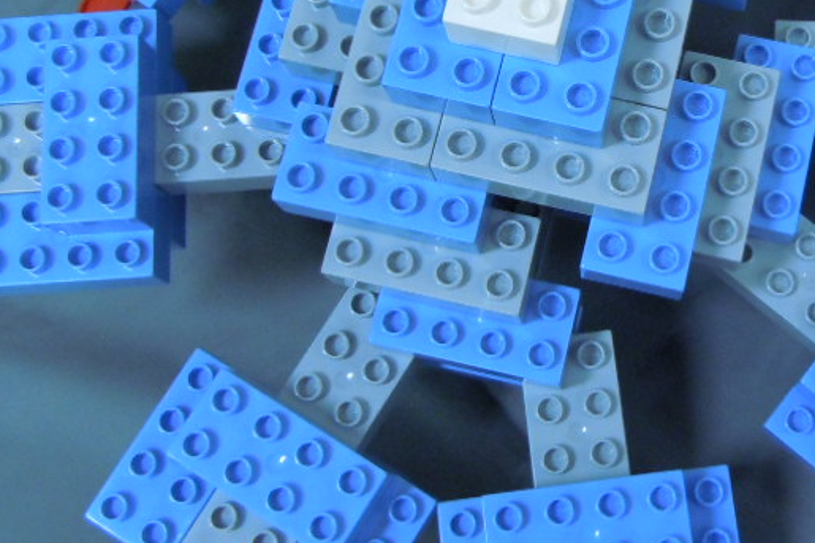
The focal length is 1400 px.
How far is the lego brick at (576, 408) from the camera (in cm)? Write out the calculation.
Endpoints: (581, 334), (600, 479)
Real span ~ 4.9 cm
Span in pixels = sqrt((600 - 581)**2 + (479 - 334)**2) = 146 px
Distance from the camera = focal length * real span / span in pixels = 1400 * 4.9 / 146 = 47.0 cm
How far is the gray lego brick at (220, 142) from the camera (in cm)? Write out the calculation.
Endpoints: (155, 142), (285, 142)
Real span ~ 4.6 cm
Span in pixels = 285 - 155 = 130 px
Distance from the camera = focal length * real span / span in pixels = 1400 * 4.6 / 130 = 49.5 cm
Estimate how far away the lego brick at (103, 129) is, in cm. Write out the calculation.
Endpoints: (97, 37), (96, 223)
Real span ~ 6.3 cm
Span in pixels = sqrt((97 - 96)**2 + (223 - 37)**2) = 186 px
Distance from the camera = focal length * real span / span in pixels = 1400 * 6.3 / 186 = 47.4 cm
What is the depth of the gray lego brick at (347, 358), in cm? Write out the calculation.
Endpoints: (375, 294), (299, 413)
Real span ~ 4.8 cm
Span in pixels = sqrt((375 - 299)**2 + (413 - 294)**2) = 141 px
Distance from the camera = focal length * real span / span in pixels = 1400 * 4.8 / 141 = 47.7 cm
